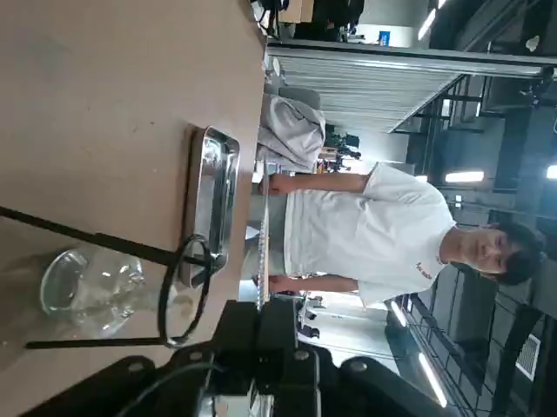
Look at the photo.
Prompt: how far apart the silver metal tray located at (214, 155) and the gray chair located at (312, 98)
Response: About 137.8 cm

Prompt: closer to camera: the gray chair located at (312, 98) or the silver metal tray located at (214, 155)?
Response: The silver metal tray

